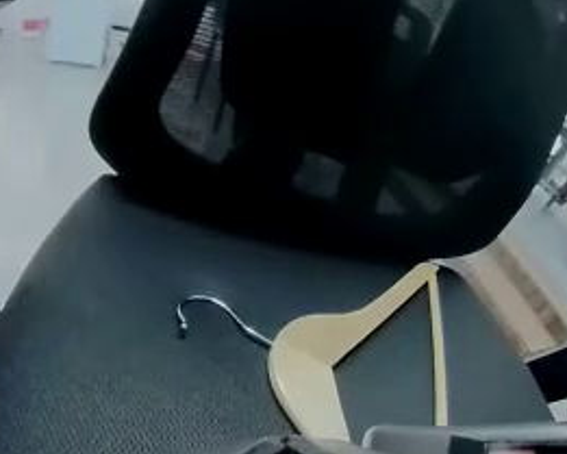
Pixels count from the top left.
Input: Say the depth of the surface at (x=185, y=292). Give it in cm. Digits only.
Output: 23.2
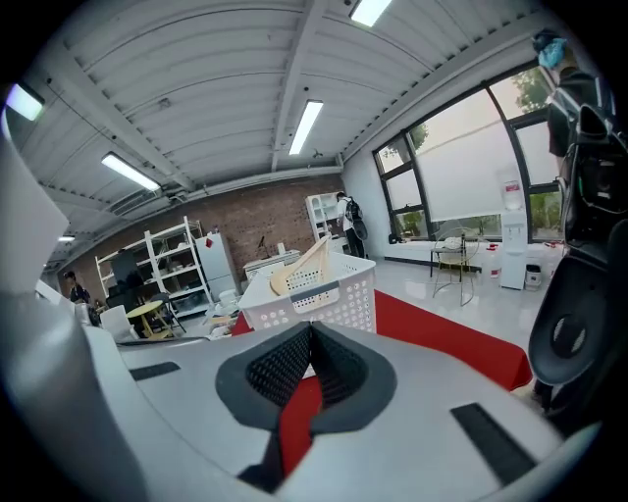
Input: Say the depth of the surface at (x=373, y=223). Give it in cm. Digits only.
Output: 361.7
